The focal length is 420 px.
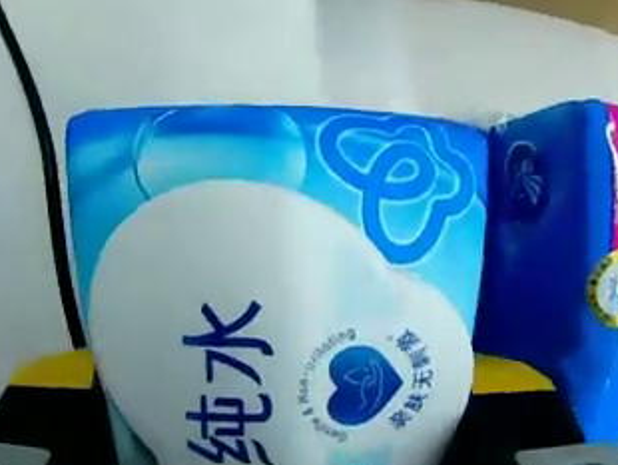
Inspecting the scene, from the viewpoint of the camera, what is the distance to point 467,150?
7.7 cm

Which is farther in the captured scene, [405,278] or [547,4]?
[547,4]

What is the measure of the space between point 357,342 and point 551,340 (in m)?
0.061

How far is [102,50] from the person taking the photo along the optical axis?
122mm

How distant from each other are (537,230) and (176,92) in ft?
0.384

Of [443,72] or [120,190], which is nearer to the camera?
[120,190]

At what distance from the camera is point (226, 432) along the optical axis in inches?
2.71

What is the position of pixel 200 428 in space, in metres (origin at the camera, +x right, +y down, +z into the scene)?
(-0.018, 0.036, 0.069)

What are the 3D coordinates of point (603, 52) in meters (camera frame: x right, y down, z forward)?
(0.145, -0.077, 0.152)

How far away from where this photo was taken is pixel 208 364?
0.224 feet

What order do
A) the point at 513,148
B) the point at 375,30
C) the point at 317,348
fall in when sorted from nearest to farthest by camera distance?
the point at 317,348, the point at 513,148, the point at 375,30

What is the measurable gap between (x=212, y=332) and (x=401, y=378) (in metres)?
0.034

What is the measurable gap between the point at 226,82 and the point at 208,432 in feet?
0.342

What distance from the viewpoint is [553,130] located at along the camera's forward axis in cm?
9.6

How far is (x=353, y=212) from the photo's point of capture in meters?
0.074

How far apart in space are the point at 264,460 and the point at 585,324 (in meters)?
0.080

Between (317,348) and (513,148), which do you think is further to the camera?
(513,148)

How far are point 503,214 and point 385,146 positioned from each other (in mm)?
62

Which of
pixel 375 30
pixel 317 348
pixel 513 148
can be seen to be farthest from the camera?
pixel 375 30

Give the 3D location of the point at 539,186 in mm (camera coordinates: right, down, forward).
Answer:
(63, -10, 102)

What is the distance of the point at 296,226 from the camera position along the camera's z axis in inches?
2.75

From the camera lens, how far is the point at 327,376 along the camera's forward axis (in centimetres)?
7.0

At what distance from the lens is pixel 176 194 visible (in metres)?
0.068
